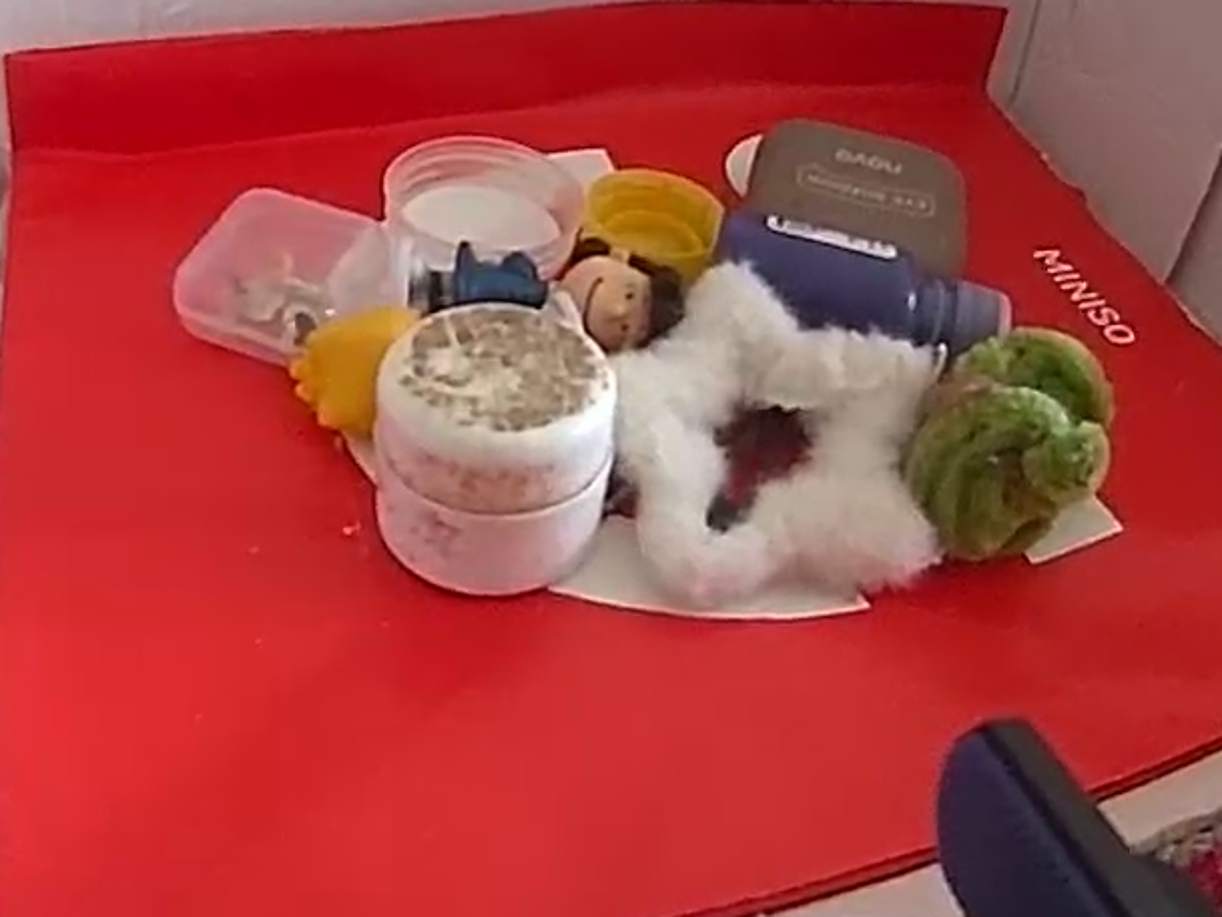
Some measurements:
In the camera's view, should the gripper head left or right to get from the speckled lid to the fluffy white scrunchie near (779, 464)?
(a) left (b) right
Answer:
b
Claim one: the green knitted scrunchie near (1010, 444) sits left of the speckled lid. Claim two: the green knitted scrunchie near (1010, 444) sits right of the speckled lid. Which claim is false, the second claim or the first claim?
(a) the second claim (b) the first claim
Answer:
b
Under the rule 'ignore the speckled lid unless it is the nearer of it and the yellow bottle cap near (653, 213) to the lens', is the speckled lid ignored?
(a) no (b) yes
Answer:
a
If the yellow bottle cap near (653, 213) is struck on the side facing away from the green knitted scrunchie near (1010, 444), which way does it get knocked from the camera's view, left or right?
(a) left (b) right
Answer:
b
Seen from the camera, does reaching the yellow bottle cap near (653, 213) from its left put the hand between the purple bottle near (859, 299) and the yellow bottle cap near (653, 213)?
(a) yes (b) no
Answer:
b
